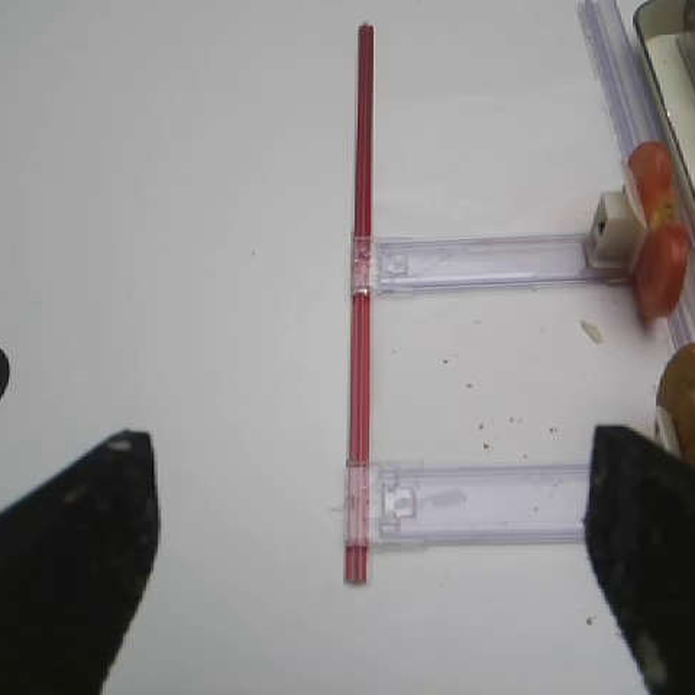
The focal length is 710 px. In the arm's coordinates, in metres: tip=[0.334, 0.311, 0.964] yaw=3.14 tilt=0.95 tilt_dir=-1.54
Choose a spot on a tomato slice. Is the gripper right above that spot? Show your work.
Tomato slice: at (660, 268)
Going straight down, the gripper lands at: (391, 657)
Error right in the image ~ 0.132 m
Error up in the image ~ 0.156 m
Image right, in the arm's axes = (cos(yaw), sin(yaw)) = (cos(3.14), sin(3.14)) = (-1.000, 0.002)
Image up, in the arm's axes = (-sin(yaw), cos(yaw)) = (-0.002, -1.000)
Move = error right * image right + error up * image up = 0.132 * (-1.000, 0.002) + 0.156 * (-0.002, -1.000) = (-0.132, -0.156) m
Target = tip + move = (0.334, 0.311) + (-0.132, -0.156) = (0.202, 0.155) m
Length of the move = sqrt((-0.132)**2 + (-0.156)**2) = 0.204 m
Lined up (within 0.02 m)? 0.204 >= 0.02, so no
